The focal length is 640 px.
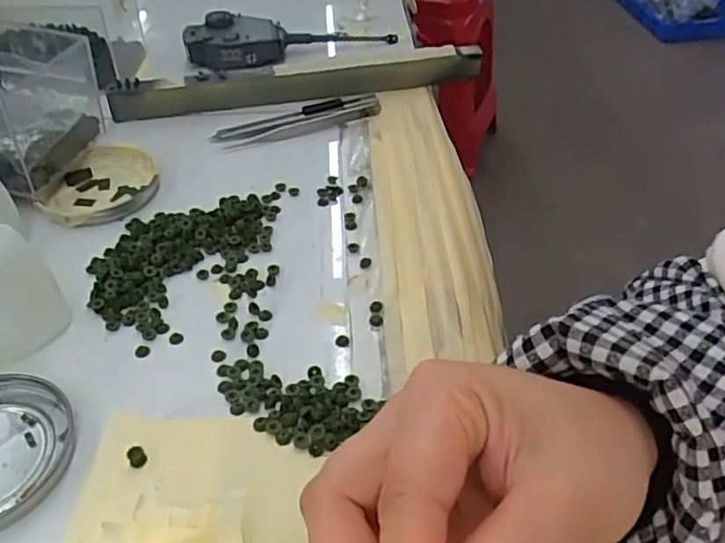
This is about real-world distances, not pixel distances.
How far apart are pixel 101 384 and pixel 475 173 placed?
1582 millimetres

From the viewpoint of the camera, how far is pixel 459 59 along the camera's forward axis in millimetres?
525

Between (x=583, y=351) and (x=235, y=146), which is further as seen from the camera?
(x=235, y=146)

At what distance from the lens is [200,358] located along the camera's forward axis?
32.5cm

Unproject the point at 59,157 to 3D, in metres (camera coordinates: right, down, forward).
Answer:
(-0.209, -0.079, 0.442)

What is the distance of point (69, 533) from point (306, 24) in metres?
1.196

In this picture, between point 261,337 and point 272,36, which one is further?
point 272,36

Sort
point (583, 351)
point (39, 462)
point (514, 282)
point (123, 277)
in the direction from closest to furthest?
point (583, 351) < point (39, 462) < point (123, 277) < point (514, 282)

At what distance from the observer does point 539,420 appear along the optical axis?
19.1cm

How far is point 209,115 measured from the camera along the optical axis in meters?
0.508

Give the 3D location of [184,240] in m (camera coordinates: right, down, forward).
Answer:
(-0.107, -0.019, 0.383)

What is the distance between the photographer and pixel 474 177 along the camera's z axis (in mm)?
1785

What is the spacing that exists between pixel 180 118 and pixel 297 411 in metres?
0.302

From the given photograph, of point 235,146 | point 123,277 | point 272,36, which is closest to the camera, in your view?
point 123,277

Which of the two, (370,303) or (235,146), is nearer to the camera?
(370,303)

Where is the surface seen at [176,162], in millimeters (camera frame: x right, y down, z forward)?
(-132, -78, 456)

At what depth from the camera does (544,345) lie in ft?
0.772

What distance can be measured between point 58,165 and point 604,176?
5.716 feet

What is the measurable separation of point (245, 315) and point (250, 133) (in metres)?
0.189

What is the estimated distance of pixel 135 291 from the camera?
0.354 m

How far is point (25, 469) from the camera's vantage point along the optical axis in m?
0.277

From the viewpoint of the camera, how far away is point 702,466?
0.201 metres

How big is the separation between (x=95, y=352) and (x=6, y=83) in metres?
0.235
